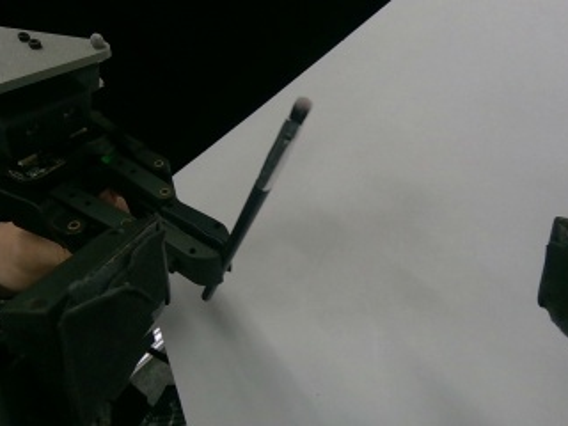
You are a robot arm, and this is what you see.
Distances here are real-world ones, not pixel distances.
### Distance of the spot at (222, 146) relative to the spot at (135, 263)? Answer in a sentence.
The spot at (135, 263) and the spot at (222, 146) sit about 0.429 metres from each other.

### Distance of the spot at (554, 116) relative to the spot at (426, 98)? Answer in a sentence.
The spot at (426, 98) and the spot at (554, 116) sit about 0.113 metres from each other.

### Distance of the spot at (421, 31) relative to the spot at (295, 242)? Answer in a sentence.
The spot at (295, 242) and the spot at (421, 31) sit about 0.301 metres from each other.

